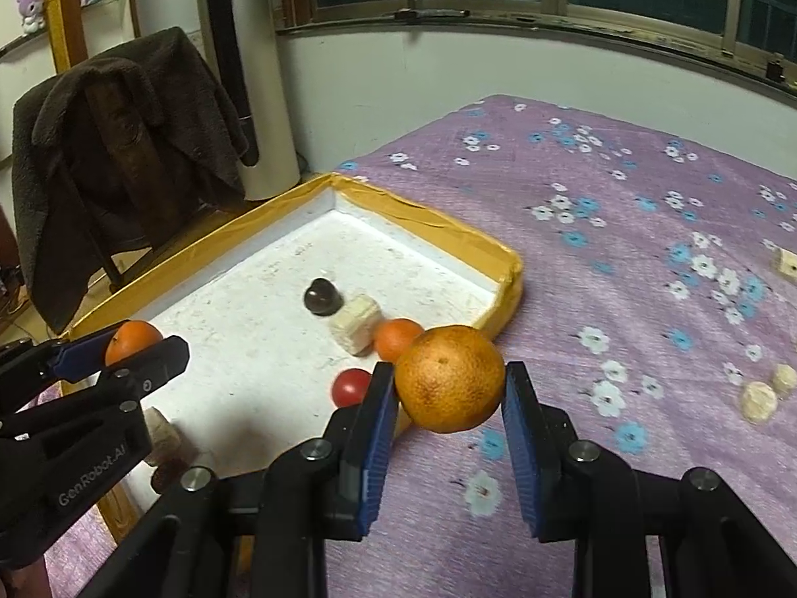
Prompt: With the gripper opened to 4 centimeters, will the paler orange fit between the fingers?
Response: Yes

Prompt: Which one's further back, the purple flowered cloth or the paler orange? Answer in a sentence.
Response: Depth comparison of the purple flowered cloth and the paler orange: the farther is the purple flowered cloth.

